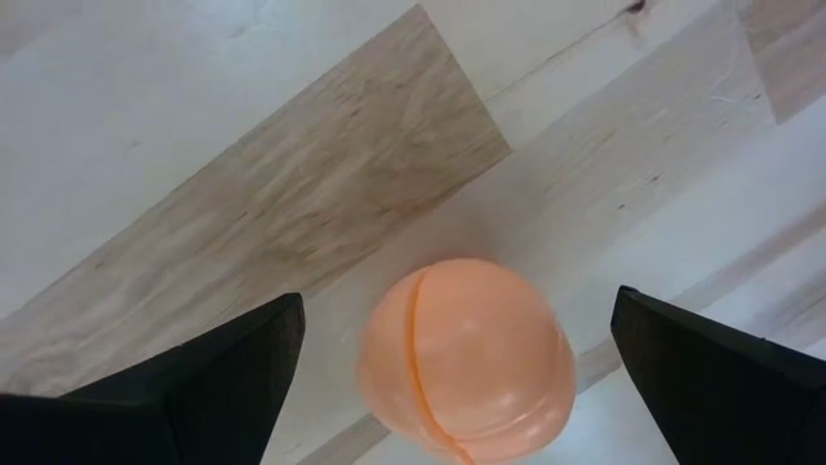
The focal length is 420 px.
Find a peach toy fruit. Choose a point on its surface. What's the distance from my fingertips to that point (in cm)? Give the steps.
Where the fingertips would meet: at (455, 309), depth: about 11.0 cm
Peach toy fruit: at (466, 355), depth: about 8.9 cm
Forward = object depth - fingertip depth = 8.9 - 11.0 = -2.1 cm
Right of the fingertips: about 0.0 cm
Down from the fingertips: about 0.6 cm
Straight-line distance = sqrt(forward^2 + right^2 + down^2) = sqrt((-2.1)^2 + 0.0^2 + 0.6^2) = 2.2 cm
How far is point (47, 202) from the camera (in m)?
0.107
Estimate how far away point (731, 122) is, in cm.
12.5
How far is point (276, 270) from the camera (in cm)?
12.0
